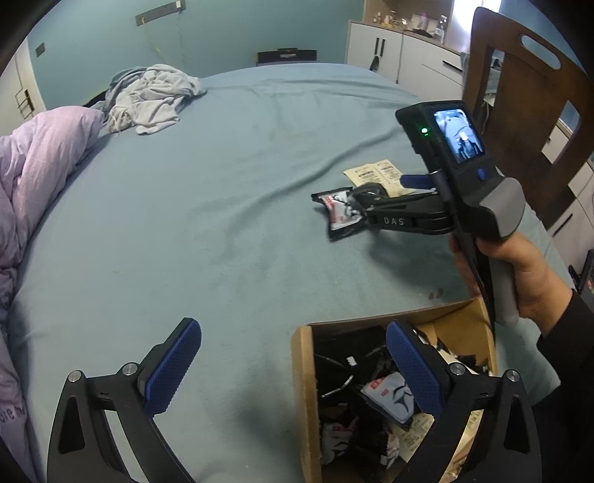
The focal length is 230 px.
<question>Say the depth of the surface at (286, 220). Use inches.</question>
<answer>11 inches</answer>
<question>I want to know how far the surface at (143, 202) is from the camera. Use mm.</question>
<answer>287 millimeters</answer>
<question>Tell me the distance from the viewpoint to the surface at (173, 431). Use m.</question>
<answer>0.15 meters</answer>
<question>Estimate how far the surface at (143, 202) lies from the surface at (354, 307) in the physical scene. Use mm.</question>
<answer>326 millimeters</answer>
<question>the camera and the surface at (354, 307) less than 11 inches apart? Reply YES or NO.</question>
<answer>YES</answer>
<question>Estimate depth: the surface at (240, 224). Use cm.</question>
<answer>27 centimeters</answer>
